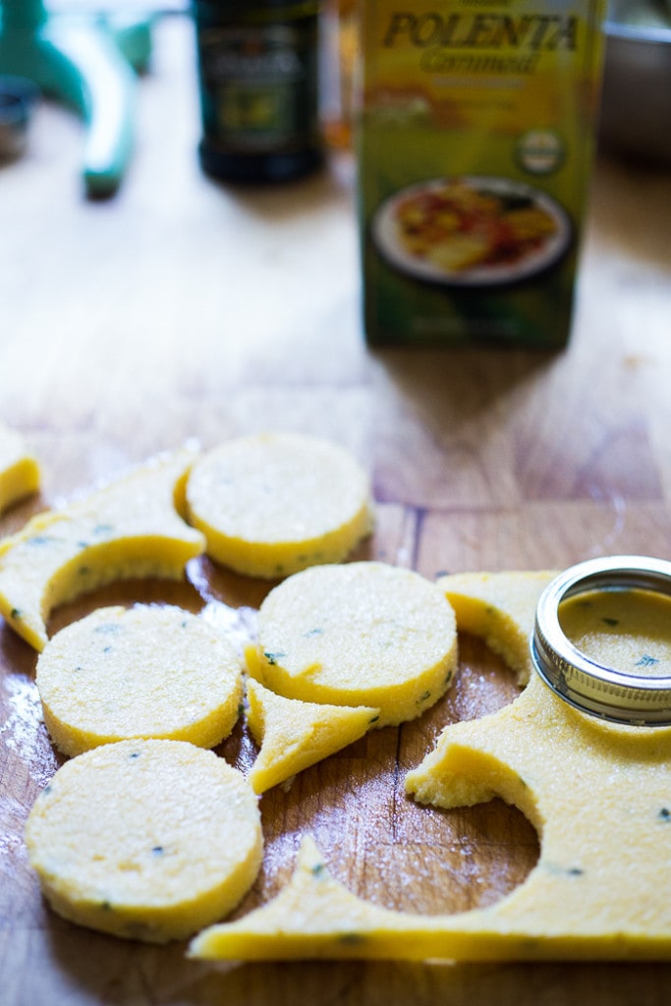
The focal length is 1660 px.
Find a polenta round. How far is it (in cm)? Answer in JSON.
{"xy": [145, 840], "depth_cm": 51.2}
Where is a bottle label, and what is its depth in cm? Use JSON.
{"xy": [258, 86], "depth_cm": 85.9}
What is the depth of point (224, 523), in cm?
62.7
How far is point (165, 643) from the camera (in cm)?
57.6
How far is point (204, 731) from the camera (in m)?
0.551
